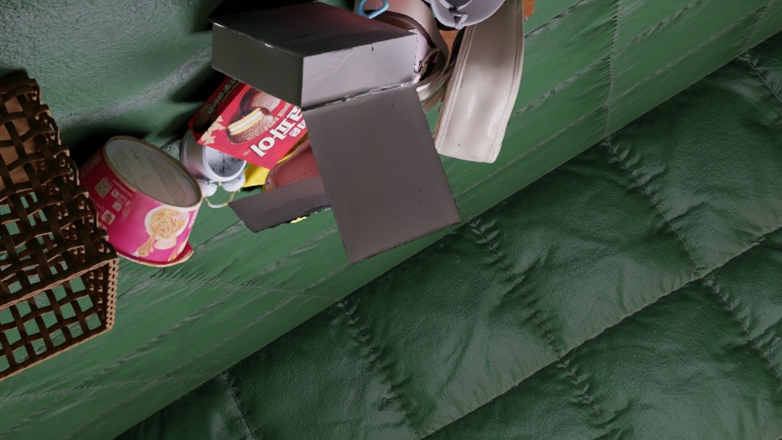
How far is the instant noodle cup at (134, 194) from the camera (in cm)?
113.1
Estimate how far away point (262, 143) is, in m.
1.329
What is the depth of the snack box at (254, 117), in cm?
115.7
